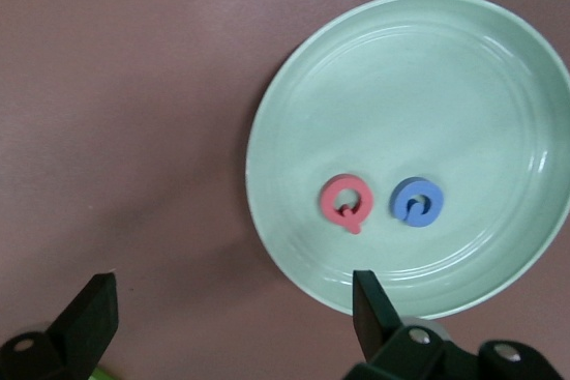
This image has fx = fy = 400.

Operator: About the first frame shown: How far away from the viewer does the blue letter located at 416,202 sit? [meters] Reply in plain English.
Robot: 0.253 m from the camera.
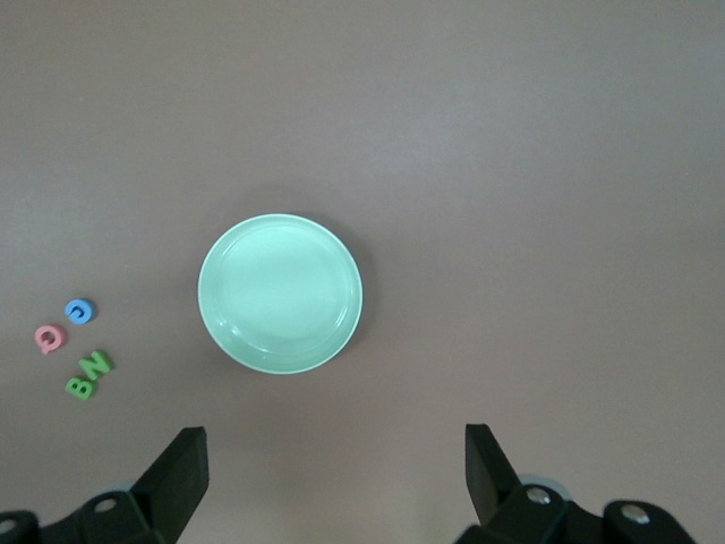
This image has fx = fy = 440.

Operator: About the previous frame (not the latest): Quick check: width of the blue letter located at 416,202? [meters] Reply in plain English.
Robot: Somewhere near 0.033 m.
